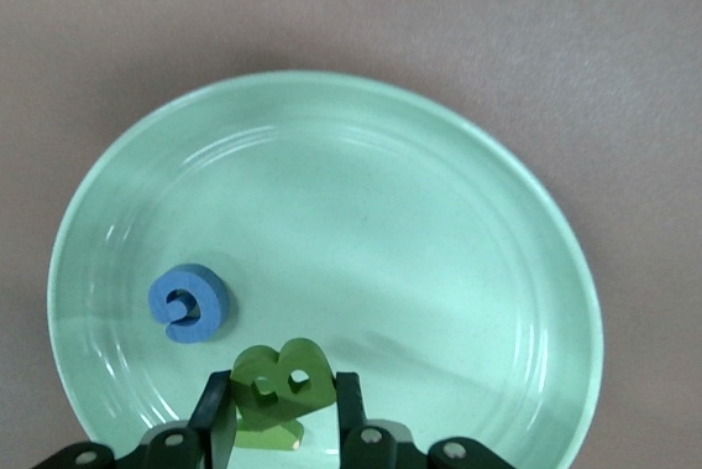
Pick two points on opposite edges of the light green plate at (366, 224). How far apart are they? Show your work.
Actual size: about 18.3 cm
Opposite edges: (55, 249), (594, 293)
Size in pixels = sqrt((594 - 55)^2 + (293 - 249)^2) = 541 px
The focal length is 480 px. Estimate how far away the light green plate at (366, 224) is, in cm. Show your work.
Depth = focal length * actual size / size in pixels = 480 * 18.3 / 541 = 16.2 cm
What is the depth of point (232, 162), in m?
0.177
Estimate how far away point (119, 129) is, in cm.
18.7
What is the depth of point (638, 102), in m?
0.155
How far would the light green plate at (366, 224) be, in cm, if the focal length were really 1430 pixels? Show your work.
Depth = focal length * actual size / size in pixels = 1430 * 18.3 / 541 = 48.4 cm
